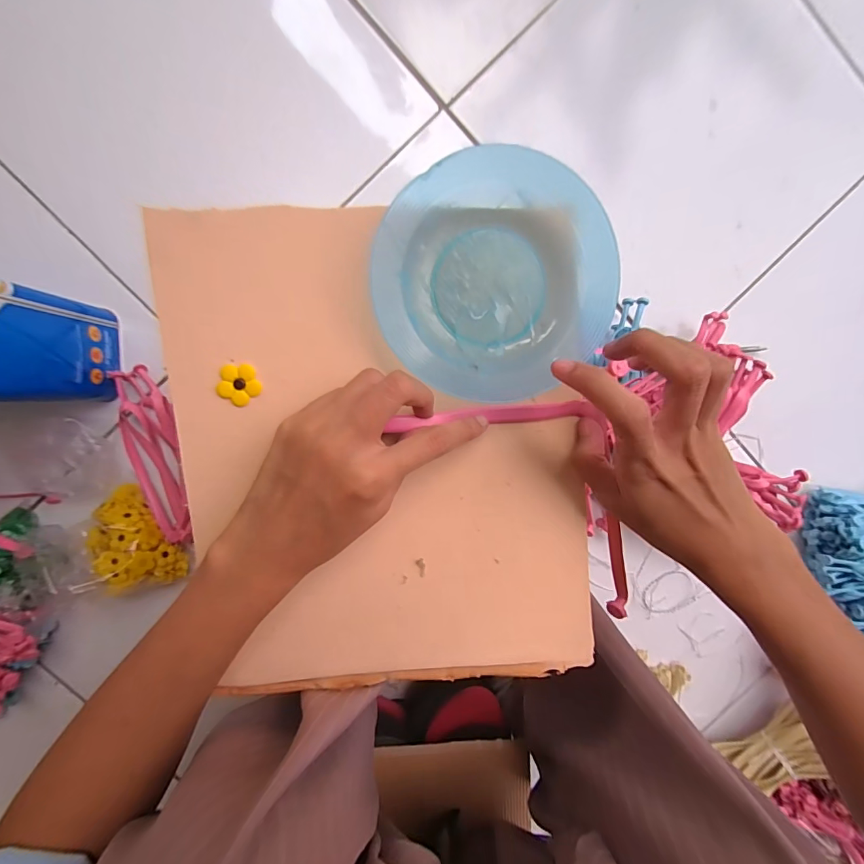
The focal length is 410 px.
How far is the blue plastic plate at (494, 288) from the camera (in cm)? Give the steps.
Edge pixels: (494, 144), (494, 403)
Physical size ~ 14.5 cm
Size in the image = 403 - 144 = 259 px
Distance from the camera = focal length * physical size / size in the image = 410 * 14.5 / 259 = 23.0 cm
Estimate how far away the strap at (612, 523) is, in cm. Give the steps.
Edge pixels: (387, 424), (626, 616)
Physical size ~ 19.2 cm
Size in the image = sqrt((626 - 387)**2 + (616 - 424)**2) = 307 px
Distance from the camera = focal length * physical size / size in the image = 410 * 19.2 / 307 = 25.6 cm
